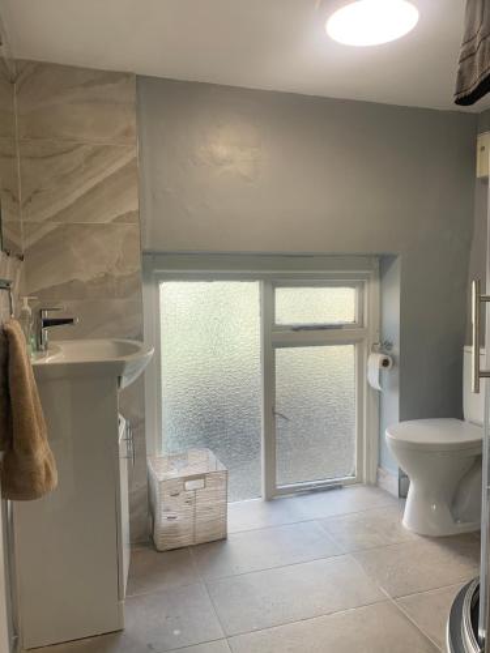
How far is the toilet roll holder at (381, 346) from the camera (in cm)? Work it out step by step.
Edge pixels: (371, 345), (393, 347)
Physical span ≈ 12.4 cm
Span in the image = √((393 - 371)² + (347 - 345)²) = 22 px
Focal length ≈ 490 px
Distance from the camera = focal length × physical span / span in the image = 490 × 12.4 / 22 = 276.2 cm
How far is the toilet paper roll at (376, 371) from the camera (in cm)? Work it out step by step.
Edge pixels: (379, 352), (379, 391)
Physical span ≈ 22.0 cm
Span in the image = 391 - 352 = 39 px
Distance from the camera = focal length × physical span / span in the image = 490 × 22.0 / 39 = 276.4 cm
